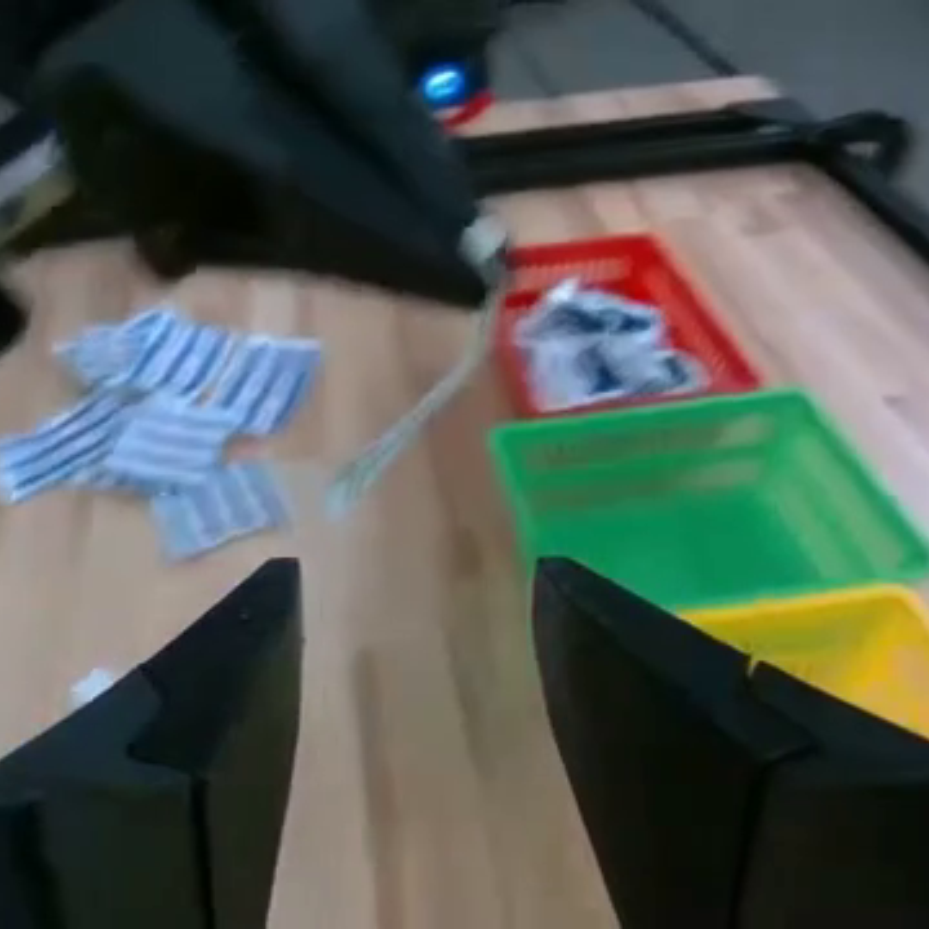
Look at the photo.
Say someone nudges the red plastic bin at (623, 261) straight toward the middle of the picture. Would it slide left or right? left
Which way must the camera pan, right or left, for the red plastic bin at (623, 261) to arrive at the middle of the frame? right
